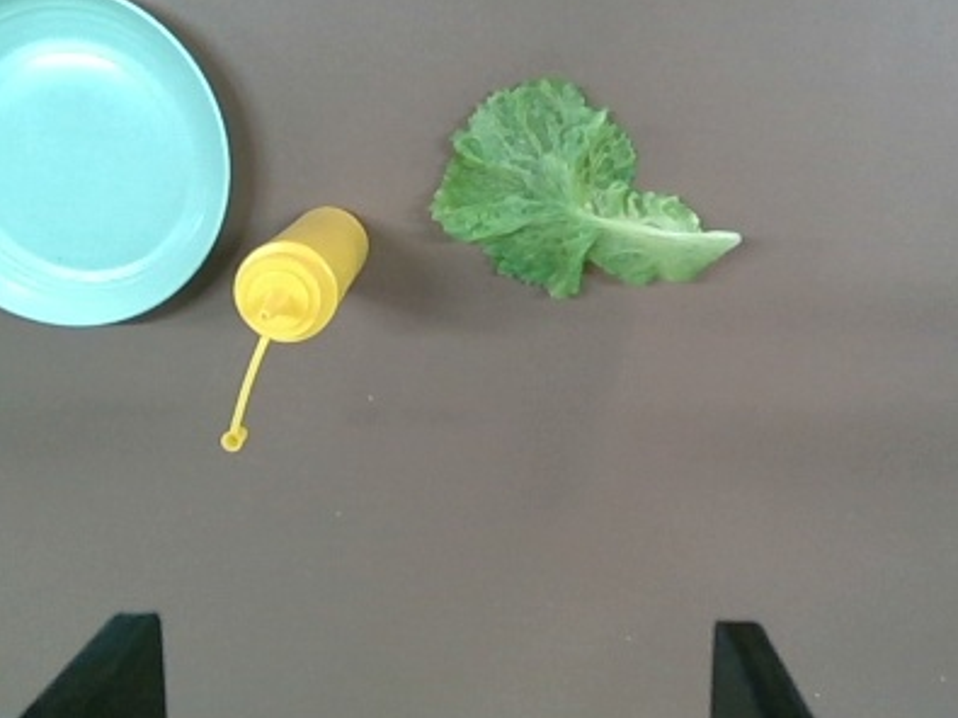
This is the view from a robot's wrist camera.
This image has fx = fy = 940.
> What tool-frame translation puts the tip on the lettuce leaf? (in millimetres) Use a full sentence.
To bring the fingertips to the lettuce leaf, the gripper must move 31 mm right, 80 mm up and 389 mm forward.
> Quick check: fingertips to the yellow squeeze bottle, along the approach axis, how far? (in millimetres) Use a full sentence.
Ignoring sideways offset, the yellow squeeze bottle is ahead of the fingertips along the tool axis by 265 mm.
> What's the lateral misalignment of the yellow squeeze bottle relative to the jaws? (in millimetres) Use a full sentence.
Measured left/right from the fingertips, the yellow squeeze bottle sits 82 mm left.
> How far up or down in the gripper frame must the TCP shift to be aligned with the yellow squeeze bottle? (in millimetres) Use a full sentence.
Looking through the wrist camera, the vertical separation between the gripper's forward line and the yellow squeeze bottle is 39 mm up.
